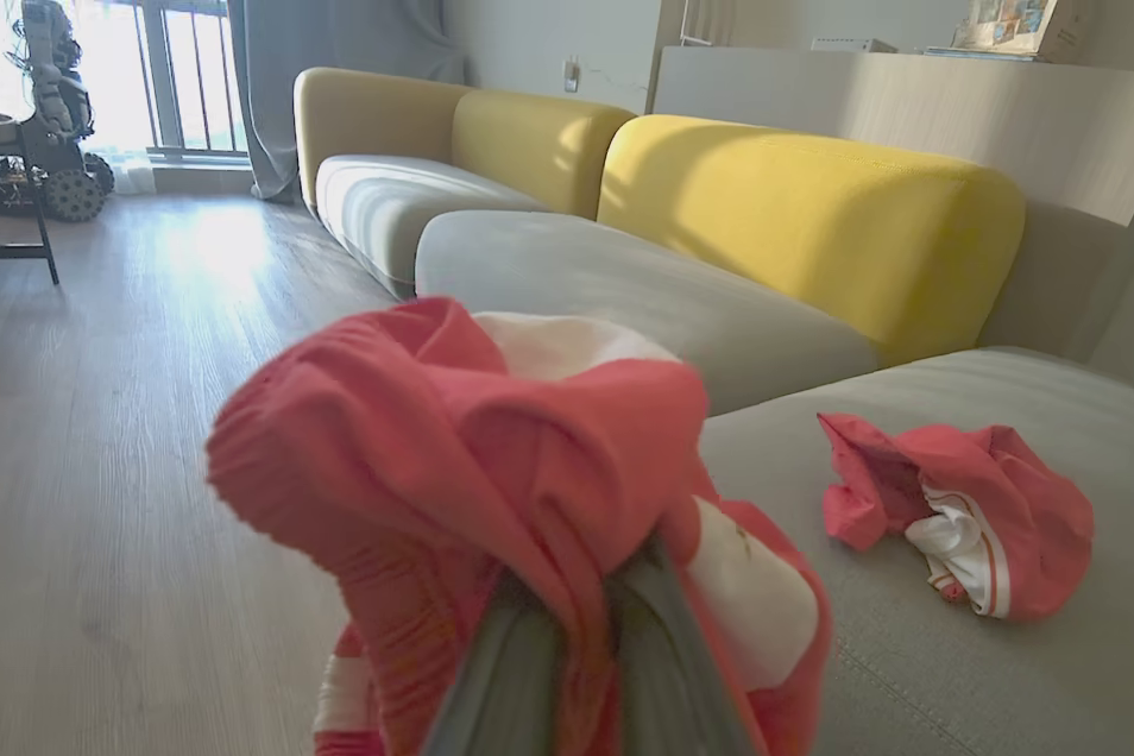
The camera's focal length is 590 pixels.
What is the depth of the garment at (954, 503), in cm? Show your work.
Actual span: about 12.7 cm
Endpoints: (947, 598), (960, 431)
Span in the image = sqrt((960 - 947)^2 + (598 - 431)^2) = 168 px
Distance from the camera = focal length * actual span / span in the image = 590 * 12.7 / 168 = 44.6 cm
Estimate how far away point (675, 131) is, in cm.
157.1
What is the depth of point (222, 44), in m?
2.875
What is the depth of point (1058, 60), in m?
1.146
